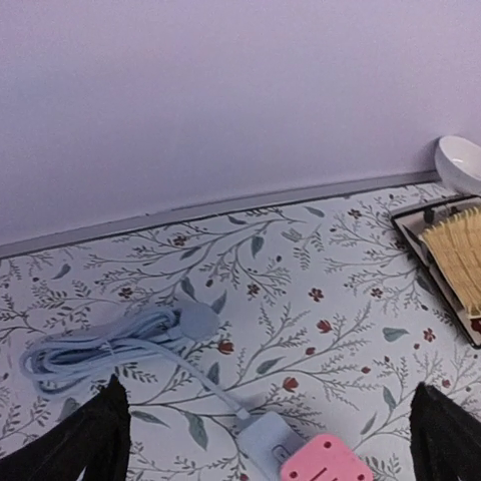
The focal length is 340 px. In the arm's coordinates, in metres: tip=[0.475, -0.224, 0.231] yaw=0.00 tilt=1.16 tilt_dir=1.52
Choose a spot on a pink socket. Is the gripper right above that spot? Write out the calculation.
Pink socket: at (324, 460)
Where the gripper would land: (243, 457)
Error right in the picture: about 0.060 m
Error up in the picture: about -0.007 m
Picture right, in the arm's axes = (cos(yaw), sin(yaw)) = (cos(0.00), sin(0.00)) = (1.000, 0.000)
Picture up, in the arm's axes = (-sin(yaw), cos(yaw)) = (0.000, 1.000)
Move = error right * picture right + error up * picture up = 0.060 * (1.000, 0.000) + (-0.007) * (0.000, 1.000) = (0.060, -0.007) m
Target = tip + move = (0.475, -0.224) + (0.060, -0.007) = (0.535, -0.231) m
Distance to move = sqrt(0.060^2 + (-0.007)^2) = 0.060 m
Lined up (within 0.02 m)? 0.060 >= 0.02, so no
